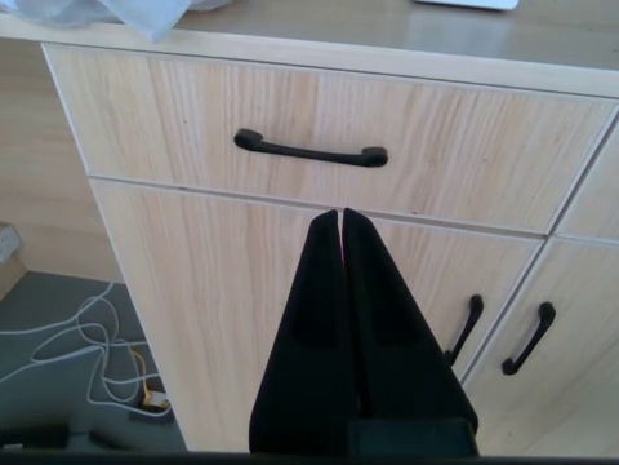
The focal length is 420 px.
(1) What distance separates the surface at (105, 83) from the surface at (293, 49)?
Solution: 15.4 centimeters
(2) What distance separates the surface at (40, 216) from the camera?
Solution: 117.3 centimeters
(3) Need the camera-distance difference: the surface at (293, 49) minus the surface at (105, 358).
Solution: -85.0 centimeters
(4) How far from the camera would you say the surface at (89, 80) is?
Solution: 33.3 centimeters
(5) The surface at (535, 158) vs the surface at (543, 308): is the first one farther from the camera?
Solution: No
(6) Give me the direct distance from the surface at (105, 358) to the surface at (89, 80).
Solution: 99.9 centimeters
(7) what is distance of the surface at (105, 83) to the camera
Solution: 33.1 centimeters
